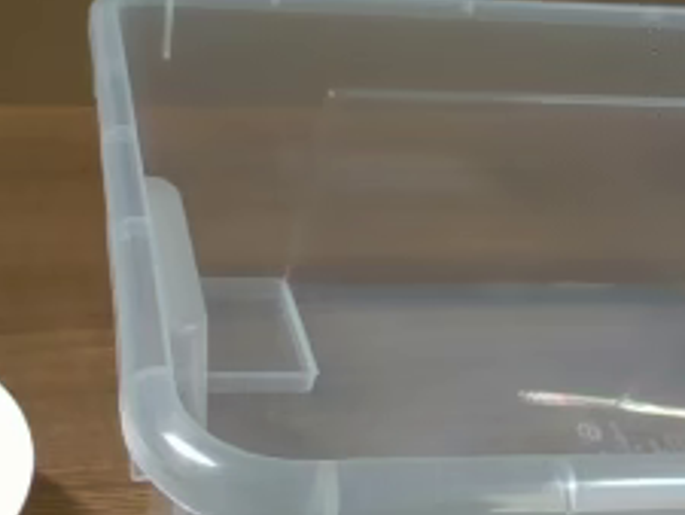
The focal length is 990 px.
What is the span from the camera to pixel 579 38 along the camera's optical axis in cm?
42.5

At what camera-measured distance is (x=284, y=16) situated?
38.6 centimetres

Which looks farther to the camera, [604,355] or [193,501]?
[604,355]

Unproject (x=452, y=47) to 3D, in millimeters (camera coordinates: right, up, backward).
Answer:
(41, 84, -412)

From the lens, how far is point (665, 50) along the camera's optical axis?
0.439 meters

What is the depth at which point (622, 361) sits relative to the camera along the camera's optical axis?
452mm

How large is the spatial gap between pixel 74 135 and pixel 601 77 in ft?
0.946

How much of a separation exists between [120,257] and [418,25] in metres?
0.225

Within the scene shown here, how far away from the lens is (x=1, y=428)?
28.7 cm

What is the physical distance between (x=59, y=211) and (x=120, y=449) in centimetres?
17.7

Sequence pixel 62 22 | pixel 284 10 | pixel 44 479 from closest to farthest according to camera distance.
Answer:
pixel 44 479 < pixel 284 10 < pixel 62 22

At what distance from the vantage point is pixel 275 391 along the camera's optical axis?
0.393 meters

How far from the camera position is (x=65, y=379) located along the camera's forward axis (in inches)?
14.87

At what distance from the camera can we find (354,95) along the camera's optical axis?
1.345ft

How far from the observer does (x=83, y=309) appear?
0.420 metres

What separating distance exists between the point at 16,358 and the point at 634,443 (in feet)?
0.802

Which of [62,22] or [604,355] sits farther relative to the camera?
[62,22]

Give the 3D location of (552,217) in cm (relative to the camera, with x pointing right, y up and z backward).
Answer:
(9.0, 1.7, -46.6)

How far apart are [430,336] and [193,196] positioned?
120 mm

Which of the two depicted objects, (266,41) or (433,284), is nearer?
(266,41)

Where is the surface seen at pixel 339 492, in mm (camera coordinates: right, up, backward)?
(-1, -39, -167)

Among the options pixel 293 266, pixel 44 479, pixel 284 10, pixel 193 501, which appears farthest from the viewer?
pixel 293 266
